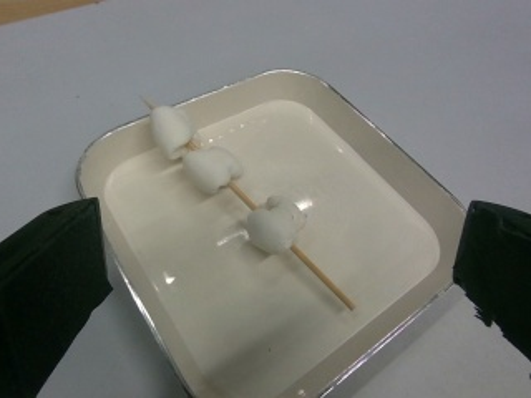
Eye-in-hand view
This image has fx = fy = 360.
How wide is the white marshmallow at pixel x=213, y=166, for grasping purposes? Roughly is fine. Don't use digits.
Answer: two centimetres
How far do you reckon the white marshmallow at pixel x=213, y=166 is from the thin wooden skewer at pixel x=193, y=145? Roughly is fine. Don't use digits.
Answer: two centimetres
